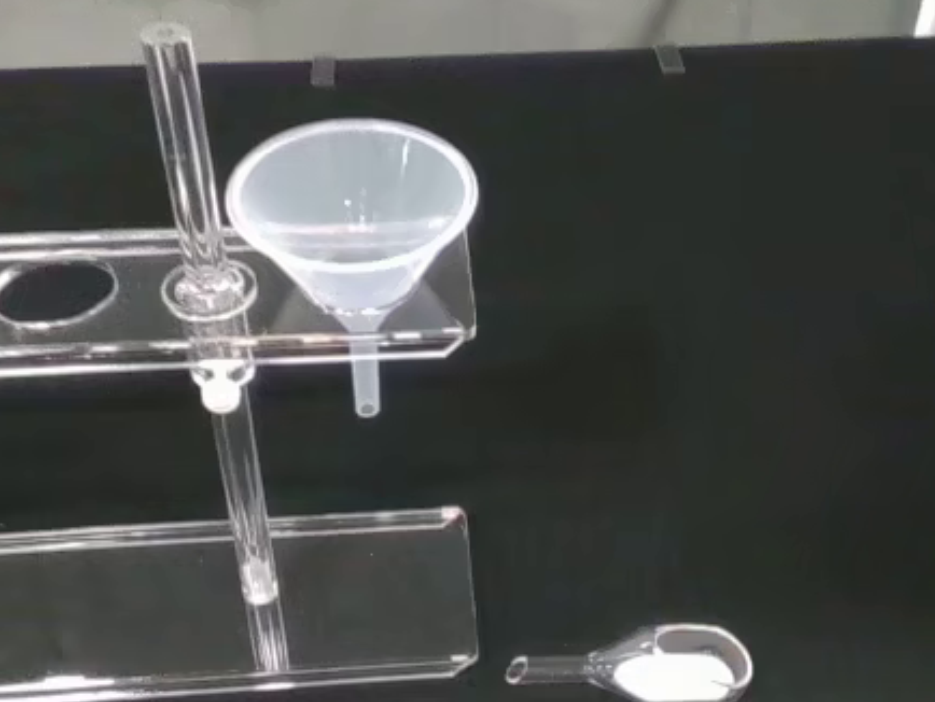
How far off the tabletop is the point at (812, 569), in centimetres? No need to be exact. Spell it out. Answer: zero centimetres
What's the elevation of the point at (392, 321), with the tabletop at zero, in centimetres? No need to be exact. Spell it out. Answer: nineteen centimetres
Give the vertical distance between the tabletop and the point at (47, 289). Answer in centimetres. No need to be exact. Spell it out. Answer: seventeen centimetres
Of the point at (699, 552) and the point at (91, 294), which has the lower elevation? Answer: the point at (699, 552)
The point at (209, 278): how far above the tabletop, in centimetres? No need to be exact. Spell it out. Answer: nineteen centimetres
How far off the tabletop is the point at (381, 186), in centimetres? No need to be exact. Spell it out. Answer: twenty-one centimetres
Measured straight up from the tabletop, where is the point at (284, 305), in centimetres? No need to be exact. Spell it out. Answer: eighteen centimetres
